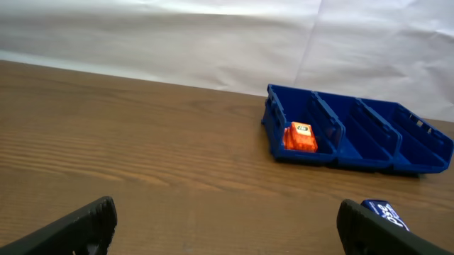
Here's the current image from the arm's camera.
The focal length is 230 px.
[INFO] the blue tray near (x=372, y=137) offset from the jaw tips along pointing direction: 32 cm
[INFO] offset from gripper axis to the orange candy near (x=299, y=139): 11 cm to the right, 11 cm down
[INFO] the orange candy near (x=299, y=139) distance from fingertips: 32 cm
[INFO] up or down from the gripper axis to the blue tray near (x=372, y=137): down
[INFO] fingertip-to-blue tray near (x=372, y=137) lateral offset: 26 cm to the right
